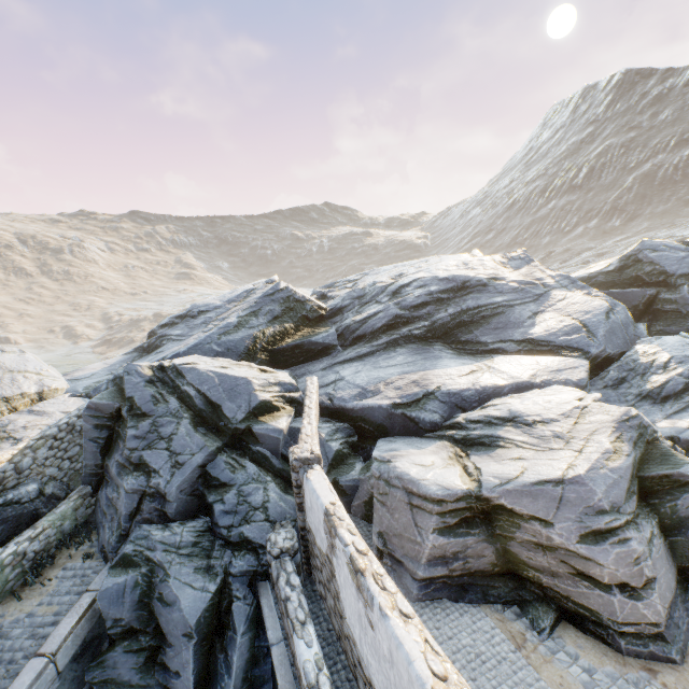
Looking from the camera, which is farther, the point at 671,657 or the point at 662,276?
the point at 662,276

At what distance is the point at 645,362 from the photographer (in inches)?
526

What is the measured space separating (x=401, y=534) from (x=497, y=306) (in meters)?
12.0

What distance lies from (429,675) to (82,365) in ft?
239

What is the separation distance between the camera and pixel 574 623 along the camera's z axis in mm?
6957

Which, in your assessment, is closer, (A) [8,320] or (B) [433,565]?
(B) [433,565]

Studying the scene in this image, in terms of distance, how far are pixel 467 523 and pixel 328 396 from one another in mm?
6700

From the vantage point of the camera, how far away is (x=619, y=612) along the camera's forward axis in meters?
6.26

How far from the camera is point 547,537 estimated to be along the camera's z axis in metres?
6.73

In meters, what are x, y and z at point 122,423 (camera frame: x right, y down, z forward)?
(-7.06, 2.51, 10.95)

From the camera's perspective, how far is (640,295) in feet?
59.4

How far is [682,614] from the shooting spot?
6.79m

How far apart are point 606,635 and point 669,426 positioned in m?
7.40

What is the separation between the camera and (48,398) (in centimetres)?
1498

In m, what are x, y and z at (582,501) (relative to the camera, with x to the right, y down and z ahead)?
(4.62, 3.03, 6.67)

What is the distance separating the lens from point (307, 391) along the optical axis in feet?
41.0

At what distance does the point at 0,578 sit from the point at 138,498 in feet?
11.5

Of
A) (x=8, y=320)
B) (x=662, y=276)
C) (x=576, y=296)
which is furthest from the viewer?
(x=8, y=320)

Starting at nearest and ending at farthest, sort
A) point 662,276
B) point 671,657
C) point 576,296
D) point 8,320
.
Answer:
point 671,657 < point 576,296 < point 662,276 < point 8,320

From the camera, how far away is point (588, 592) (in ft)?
21.4

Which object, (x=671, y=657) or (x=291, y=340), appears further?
(x=291, y=340)

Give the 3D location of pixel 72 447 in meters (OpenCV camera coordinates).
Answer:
(-9.43, 3.57, 11.95)

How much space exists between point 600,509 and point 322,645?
20.0 ft
